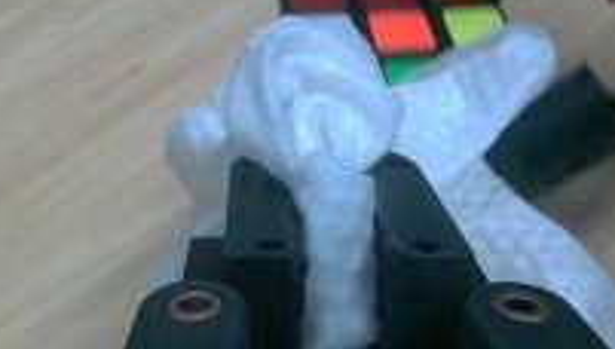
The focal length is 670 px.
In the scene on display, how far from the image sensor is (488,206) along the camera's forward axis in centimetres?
10.6

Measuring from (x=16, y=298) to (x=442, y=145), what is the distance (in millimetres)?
146

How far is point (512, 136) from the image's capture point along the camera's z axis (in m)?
0.147

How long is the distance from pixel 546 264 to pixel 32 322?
0.152 meters

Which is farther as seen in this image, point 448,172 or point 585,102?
point 585,102

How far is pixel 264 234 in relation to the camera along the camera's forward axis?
0.081m

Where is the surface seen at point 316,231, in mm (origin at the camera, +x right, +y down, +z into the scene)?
(1, 7, 88)

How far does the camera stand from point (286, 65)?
0.337 ft

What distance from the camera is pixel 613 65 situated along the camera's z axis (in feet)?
0.872

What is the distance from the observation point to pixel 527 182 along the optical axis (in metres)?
0.154

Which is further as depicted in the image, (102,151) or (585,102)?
(102,151)

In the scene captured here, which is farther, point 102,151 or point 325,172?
point 102,151

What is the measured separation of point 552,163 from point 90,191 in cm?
14.9

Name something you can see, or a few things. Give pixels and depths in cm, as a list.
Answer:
- white wipe (344, 114): 10.0 cm

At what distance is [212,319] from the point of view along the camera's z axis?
68mm

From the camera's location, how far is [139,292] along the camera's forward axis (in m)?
0.199

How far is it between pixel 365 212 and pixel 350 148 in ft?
0.040

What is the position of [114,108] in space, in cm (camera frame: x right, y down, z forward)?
(-7.4, -2.5, 25.1)
